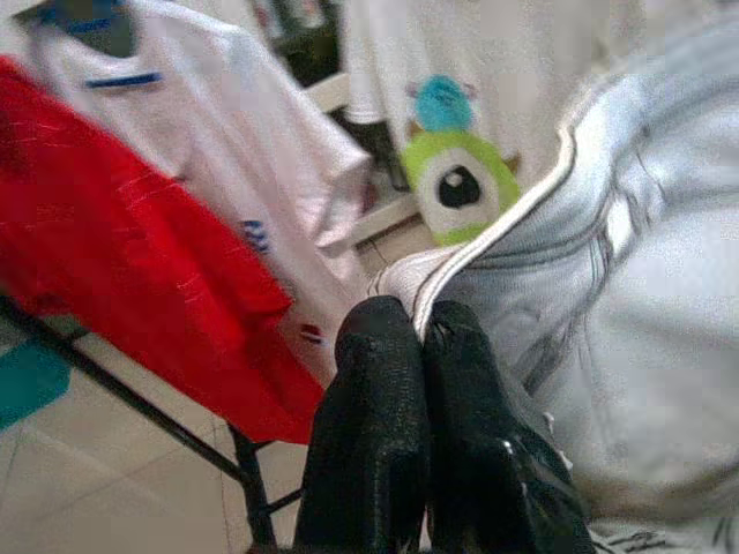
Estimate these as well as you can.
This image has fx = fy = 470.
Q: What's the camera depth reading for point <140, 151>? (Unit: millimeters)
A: 502 mm
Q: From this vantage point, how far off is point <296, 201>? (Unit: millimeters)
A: 498 mm
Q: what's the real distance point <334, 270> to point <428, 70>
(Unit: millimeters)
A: 313 mm
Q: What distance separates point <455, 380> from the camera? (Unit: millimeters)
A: 69 mm
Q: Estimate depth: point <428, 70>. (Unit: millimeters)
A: 640 mm
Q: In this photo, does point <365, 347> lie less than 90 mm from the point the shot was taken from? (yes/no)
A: yes
